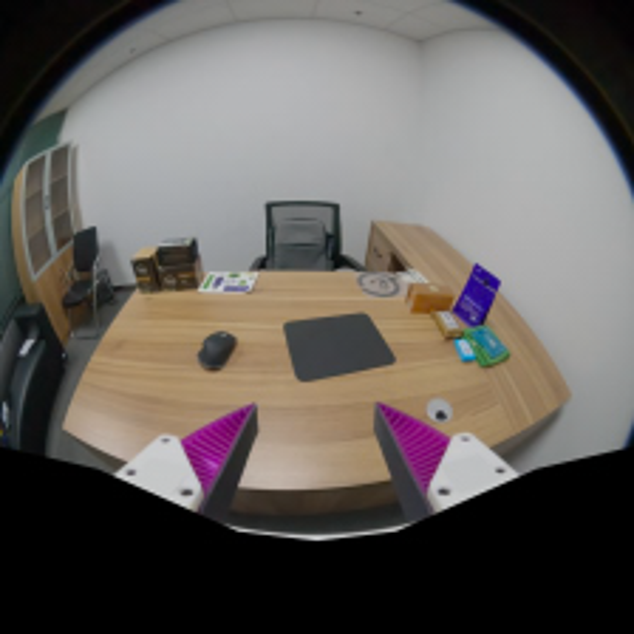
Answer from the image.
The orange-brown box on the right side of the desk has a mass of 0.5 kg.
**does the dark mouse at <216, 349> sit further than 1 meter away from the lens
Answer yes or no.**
no

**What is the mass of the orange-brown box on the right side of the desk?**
The box has a mass of 0.5 kg.

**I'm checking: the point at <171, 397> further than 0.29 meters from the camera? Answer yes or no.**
yes

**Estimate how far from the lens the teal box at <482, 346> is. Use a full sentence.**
Relative to the camera, the teal box at <482, 346> sits at a depth of 0.629 meters.

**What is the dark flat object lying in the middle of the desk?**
It is a dark mouse pad.

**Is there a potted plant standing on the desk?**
No, there is no potted plant on the desk.

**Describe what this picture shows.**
A two-jawed gripper with magenta inner pads faces a wooden office desk holding a mouse, a dark mat and several small boxes and packets, with a chair behind it.

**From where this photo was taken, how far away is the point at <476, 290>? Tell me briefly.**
The depth of the point at <476, 290> is 0.700 meters.

